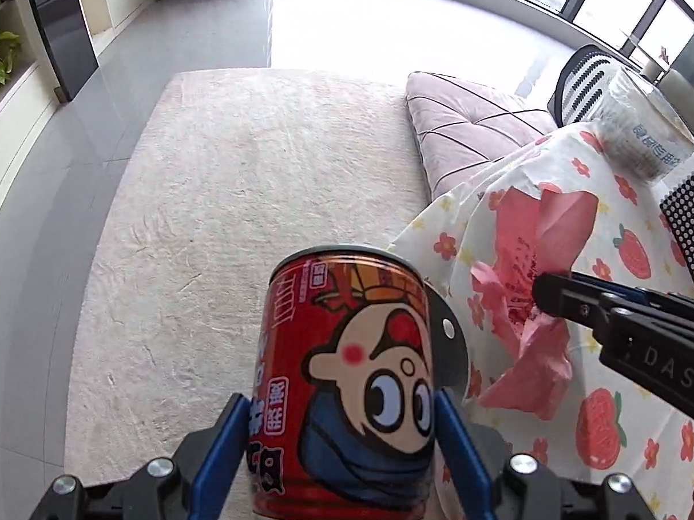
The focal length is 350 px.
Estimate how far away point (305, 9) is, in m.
1.234
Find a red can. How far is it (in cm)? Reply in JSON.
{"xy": [341, 406], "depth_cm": 9.1}
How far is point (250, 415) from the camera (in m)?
0.105
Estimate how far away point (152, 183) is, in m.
0.736
